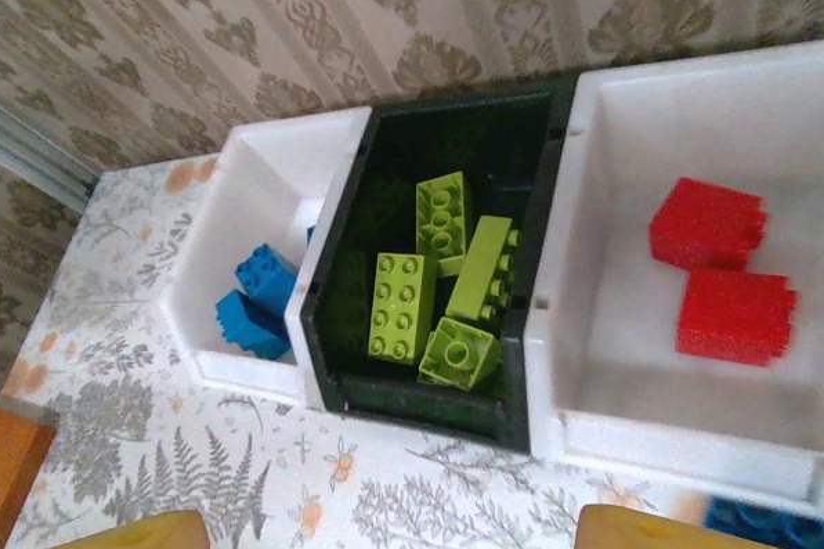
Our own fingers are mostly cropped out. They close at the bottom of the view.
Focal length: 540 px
What is the depth gap between the gripper fingertips and the black bin at (396,151), along the approach direction only? In inches, please.

10.9 in

Which one, up or down in the camera frame, makes the tool point straight at the black bin at (396,151)?

up

